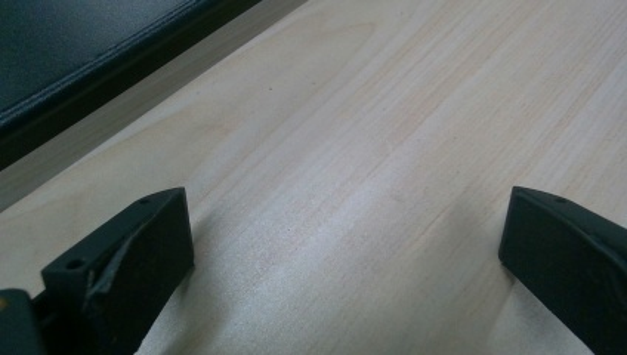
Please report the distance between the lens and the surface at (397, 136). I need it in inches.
That's 5.6 inches.

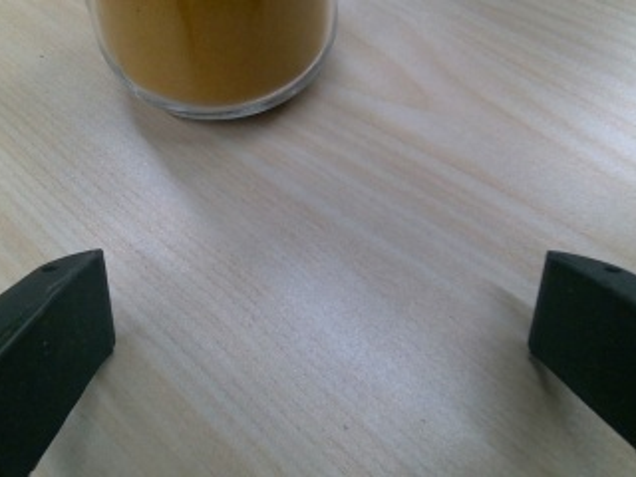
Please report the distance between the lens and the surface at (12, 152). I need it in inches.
That's 6.0 inches.

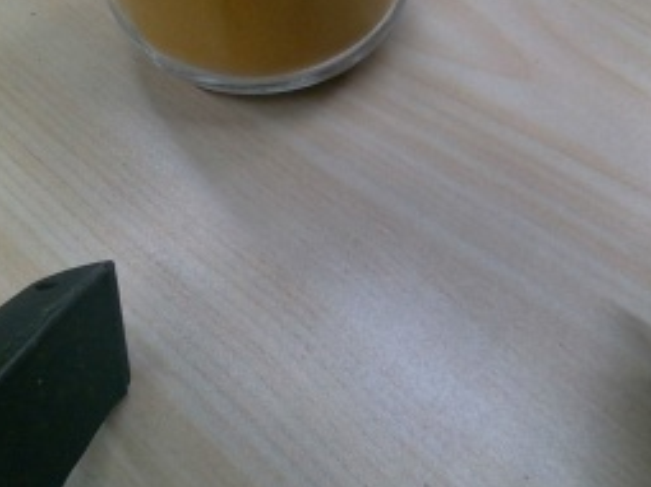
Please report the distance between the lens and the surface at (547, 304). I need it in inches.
That's 5.2 inches.

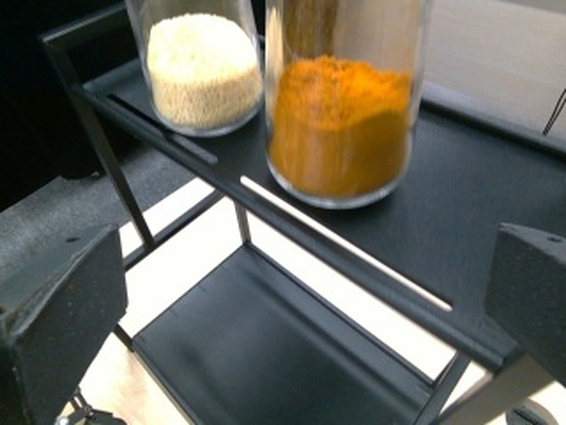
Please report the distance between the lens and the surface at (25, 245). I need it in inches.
That's 51.5 inches.

